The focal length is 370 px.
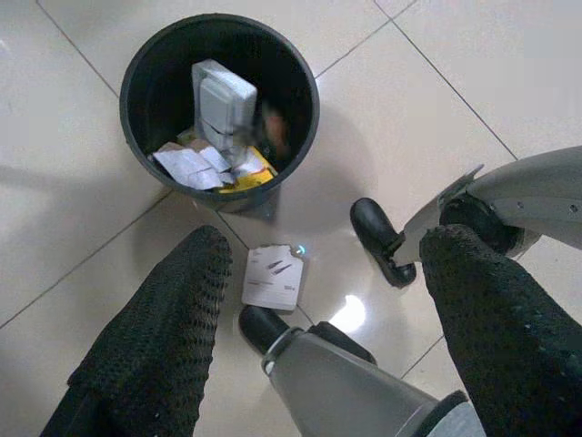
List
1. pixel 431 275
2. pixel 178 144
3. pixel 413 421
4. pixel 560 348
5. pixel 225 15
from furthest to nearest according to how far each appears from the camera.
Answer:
pixel 178 144
pixel 225 15
pixel 413 421
pixel 431 275
pixel 560 348

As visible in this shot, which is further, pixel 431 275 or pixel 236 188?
pixel 236 188

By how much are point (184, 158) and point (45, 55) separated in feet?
1.288

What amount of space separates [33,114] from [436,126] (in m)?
0.765

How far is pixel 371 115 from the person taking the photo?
2.420 ft

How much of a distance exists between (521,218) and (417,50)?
1.878 ft

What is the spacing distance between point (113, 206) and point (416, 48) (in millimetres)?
679

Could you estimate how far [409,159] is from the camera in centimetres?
73.5

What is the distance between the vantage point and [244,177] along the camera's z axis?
589 mm

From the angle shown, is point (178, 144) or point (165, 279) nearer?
point (165, 279)

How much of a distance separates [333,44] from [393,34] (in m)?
0.134

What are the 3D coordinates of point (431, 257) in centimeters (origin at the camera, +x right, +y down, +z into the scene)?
(3.7, 1.0, 10.1)

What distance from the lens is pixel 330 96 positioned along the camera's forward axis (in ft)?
2.399

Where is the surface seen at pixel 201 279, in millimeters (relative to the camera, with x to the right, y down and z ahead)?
(-20, 13, 79)

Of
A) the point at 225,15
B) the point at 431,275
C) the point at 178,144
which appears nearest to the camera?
the point at 431,275

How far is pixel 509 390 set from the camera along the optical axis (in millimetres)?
65

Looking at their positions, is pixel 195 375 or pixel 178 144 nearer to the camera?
pixel 195 375

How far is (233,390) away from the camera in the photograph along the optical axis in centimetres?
63.6

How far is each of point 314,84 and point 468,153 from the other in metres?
0.437

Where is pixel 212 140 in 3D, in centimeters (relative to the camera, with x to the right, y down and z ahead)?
(-13.5, -12.7, 59.5)

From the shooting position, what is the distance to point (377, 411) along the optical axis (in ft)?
0.633

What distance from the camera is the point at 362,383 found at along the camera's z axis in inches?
8.56

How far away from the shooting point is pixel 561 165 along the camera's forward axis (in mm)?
278
